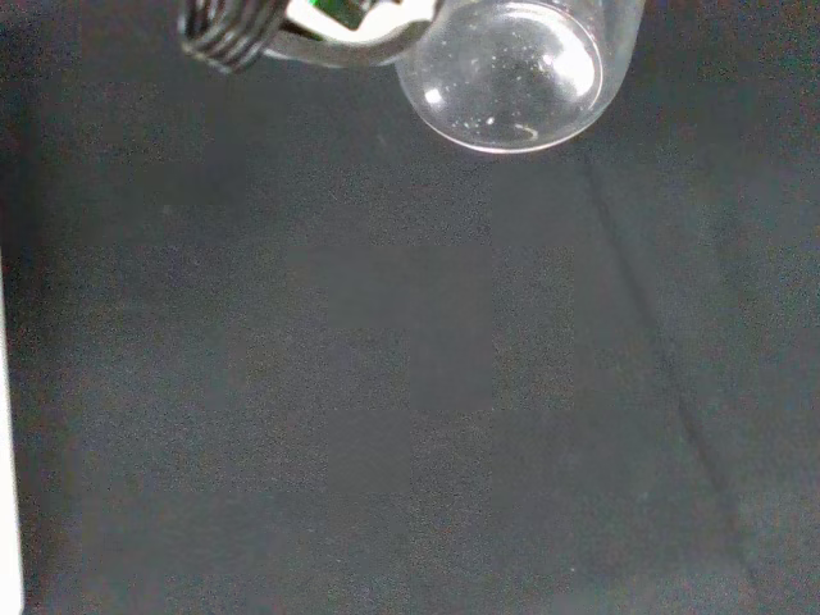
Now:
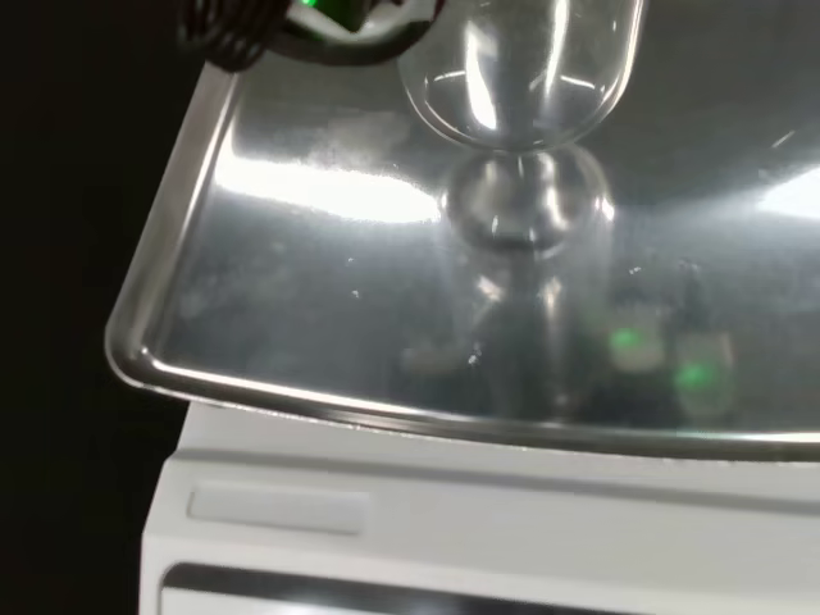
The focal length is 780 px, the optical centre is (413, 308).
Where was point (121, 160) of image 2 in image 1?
out of view
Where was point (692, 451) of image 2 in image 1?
out of view
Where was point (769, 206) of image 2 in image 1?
out of view
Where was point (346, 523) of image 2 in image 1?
out of view
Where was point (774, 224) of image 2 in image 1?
out of view
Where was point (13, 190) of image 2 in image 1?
out of view
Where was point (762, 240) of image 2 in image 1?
out of view
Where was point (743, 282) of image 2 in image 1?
out of view
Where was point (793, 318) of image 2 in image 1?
out of view
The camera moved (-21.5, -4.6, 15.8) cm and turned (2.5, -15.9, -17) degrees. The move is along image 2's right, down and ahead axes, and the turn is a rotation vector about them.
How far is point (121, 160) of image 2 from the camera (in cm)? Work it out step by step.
In image 1: out of view, so can't triangulate
Depth ≈ 30.0 cm
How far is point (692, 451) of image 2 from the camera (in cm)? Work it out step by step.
In image 1: out of view, so can't triangulate
Depth ≈ 14.8 cm
